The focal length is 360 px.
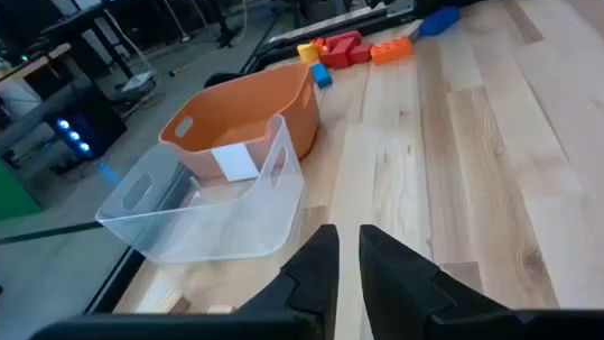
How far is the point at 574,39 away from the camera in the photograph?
444mm

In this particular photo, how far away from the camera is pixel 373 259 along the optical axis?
85 mm

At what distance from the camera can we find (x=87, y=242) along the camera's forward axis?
7.478ft

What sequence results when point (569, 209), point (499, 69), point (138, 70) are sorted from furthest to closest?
point (138, 70), point (499, 69), point (569, 209)

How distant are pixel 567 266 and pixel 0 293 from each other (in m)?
2.90

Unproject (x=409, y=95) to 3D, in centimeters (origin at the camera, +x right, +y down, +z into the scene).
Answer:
(14.6, -10.0, 49.1)

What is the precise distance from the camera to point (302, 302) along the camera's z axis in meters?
0.06

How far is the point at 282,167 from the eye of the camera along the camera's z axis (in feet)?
1.24

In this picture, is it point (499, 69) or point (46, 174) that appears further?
point (46, 174)

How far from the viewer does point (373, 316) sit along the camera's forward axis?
88 millimetres

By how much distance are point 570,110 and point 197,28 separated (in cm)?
507.6

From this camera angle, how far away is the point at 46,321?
1.83 metres

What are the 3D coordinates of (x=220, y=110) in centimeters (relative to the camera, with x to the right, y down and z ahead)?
(-12.9, -9.3, 58.0)

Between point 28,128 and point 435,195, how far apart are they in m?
3.69

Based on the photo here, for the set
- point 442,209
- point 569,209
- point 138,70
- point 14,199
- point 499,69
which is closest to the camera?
point 569,209

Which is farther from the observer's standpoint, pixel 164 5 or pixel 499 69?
pixel 164 5

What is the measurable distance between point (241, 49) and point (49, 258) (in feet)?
9.69

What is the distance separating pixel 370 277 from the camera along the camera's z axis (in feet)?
0.29

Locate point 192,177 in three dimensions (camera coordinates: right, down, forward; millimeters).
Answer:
(-154, 11, 515)

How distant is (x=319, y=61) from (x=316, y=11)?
288.5 cm

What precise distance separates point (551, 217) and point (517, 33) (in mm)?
351

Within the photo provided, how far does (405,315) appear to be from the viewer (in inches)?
2.58
